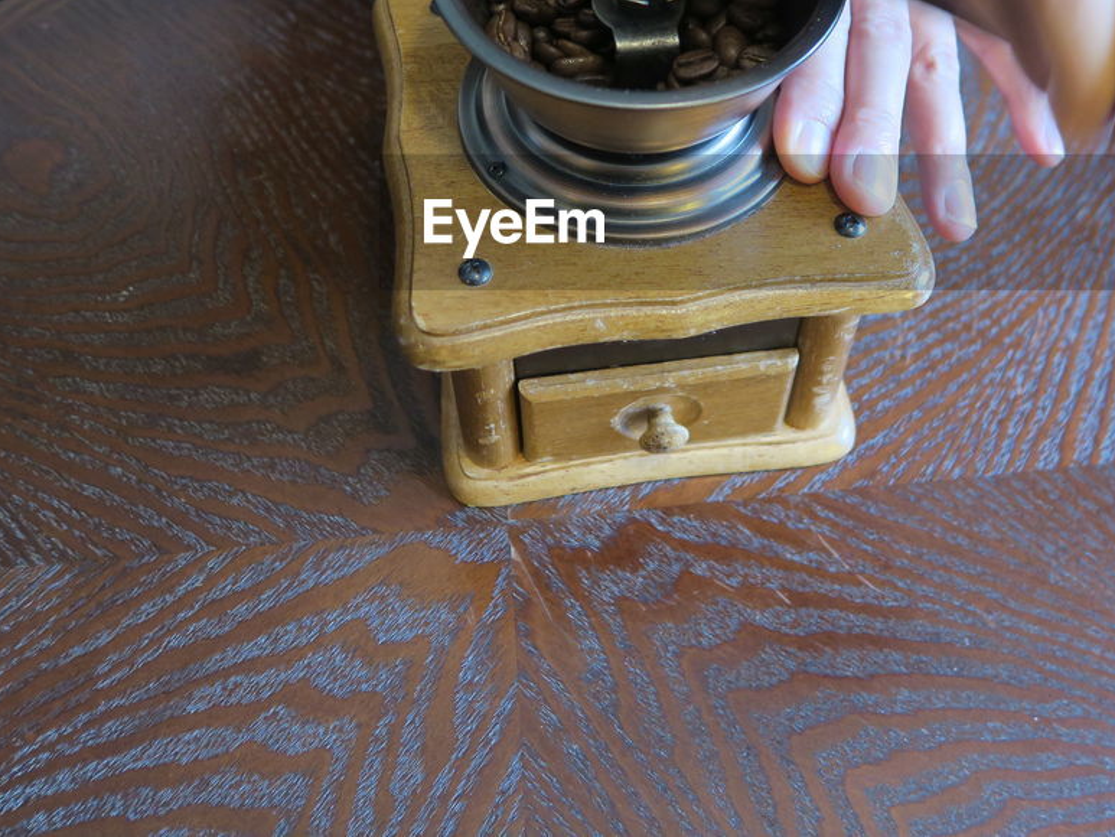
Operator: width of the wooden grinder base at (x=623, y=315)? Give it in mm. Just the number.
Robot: 130
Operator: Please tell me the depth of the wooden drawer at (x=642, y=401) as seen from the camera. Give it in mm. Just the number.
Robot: 463
